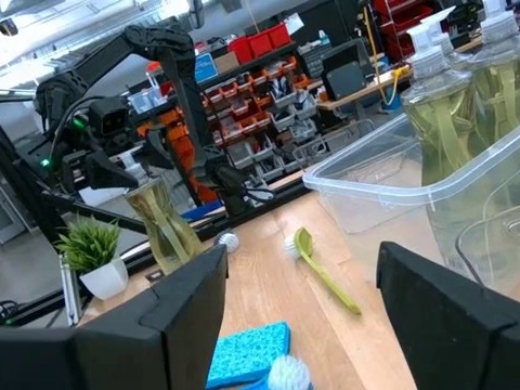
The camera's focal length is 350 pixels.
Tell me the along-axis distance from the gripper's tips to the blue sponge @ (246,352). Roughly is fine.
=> 19 centimetres
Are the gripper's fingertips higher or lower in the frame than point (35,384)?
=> higher
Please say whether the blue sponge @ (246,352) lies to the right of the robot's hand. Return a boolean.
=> false
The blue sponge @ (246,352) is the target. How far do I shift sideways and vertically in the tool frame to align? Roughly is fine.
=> left by 3 centimetres and down by 23 centimetres
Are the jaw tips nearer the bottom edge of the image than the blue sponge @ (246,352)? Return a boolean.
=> false
